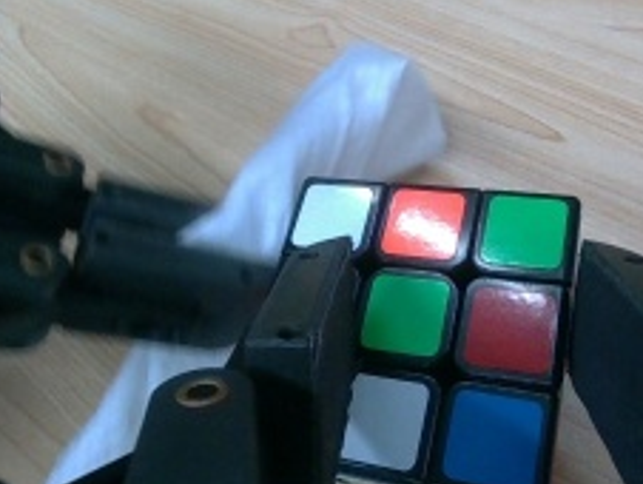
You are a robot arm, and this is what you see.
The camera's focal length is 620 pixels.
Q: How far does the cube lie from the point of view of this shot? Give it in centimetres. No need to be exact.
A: 10
